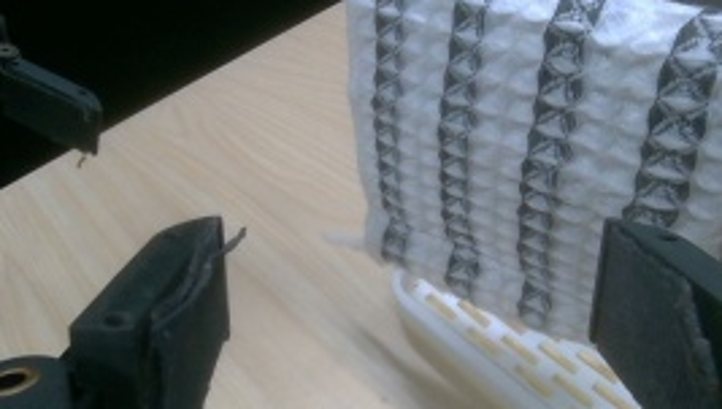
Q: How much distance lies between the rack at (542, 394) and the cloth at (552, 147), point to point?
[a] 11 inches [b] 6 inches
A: b
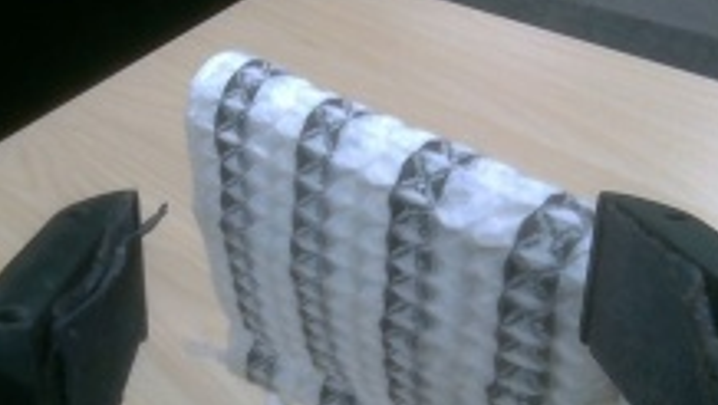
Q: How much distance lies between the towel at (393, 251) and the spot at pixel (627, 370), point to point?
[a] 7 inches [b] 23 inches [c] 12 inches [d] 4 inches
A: d
